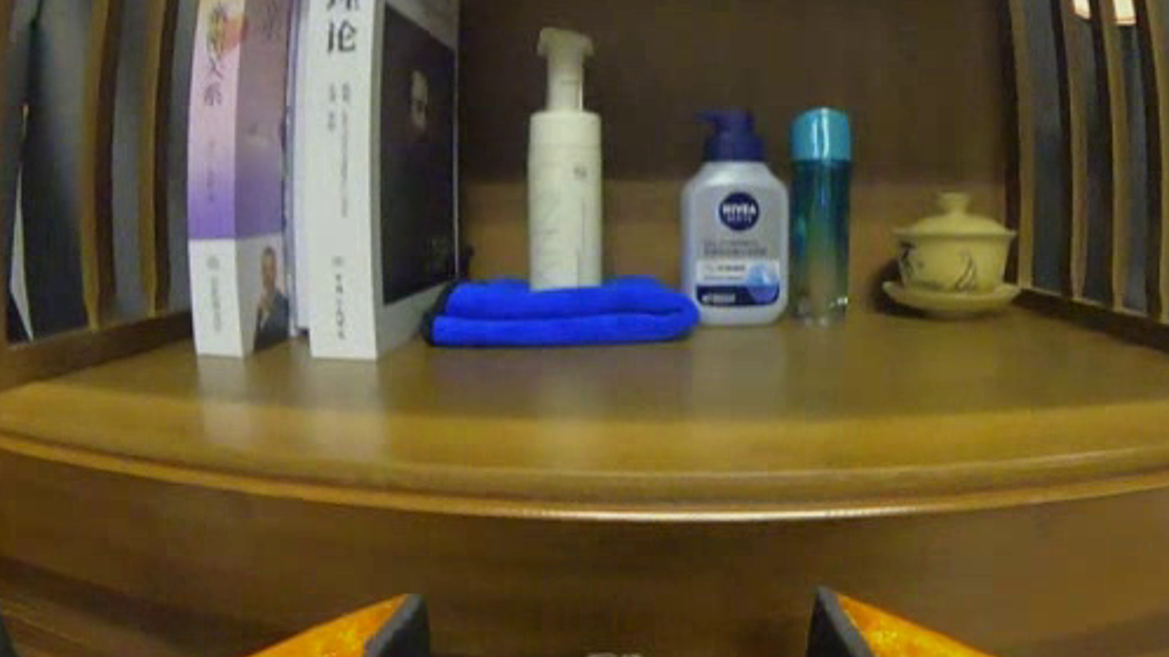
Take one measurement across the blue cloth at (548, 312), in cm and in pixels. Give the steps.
True size ≈ 13.0 cm
Endpoints: (434, 316), (695, 308)
Apparent size = sqrt((695 - 434)^2 + (316 - 308)^2) = 261 px
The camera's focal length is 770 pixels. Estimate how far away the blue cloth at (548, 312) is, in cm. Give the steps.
Distance = focal length * true size / apparent size = 770 * 13.0 / 261 = 38.4 cm
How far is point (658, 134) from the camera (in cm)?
51.9
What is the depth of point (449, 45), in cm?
45.0
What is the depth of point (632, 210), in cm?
52.5
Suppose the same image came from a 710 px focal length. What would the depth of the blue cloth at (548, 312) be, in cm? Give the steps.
Distance = focal length * true size / apparent size = 710 * 13.0 / 261 = 35.4 cm
